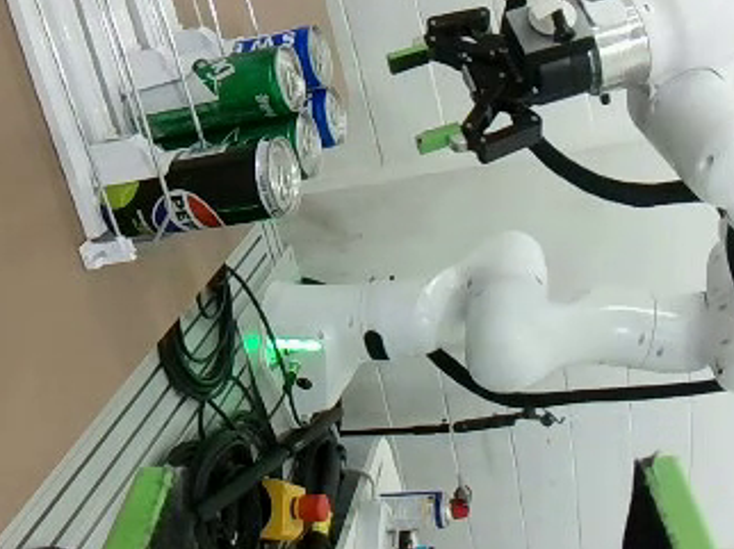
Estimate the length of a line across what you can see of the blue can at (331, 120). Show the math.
Real size ≈ 4.8 cm
Edges: (317, 89), (340, 141)
Size in pixels = √((340 − 317)² + (141 − 89)²) = 57 px
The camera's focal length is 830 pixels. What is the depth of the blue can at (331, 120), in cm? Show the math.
Depth = focal length × real size ÷ size in pixels = 830 × 4.8 ÷ 57 = 69.9 cm
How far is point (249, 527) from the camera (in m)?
0.992
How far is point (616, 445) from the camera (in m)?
2.242
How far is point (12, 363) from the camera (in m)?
0.490
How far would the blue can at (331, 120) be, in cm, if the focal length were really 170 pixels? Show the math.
Depth = focal length × real size ÷ size in pixels = 170 × 4.8 ÷ 57 = 14.3 cm
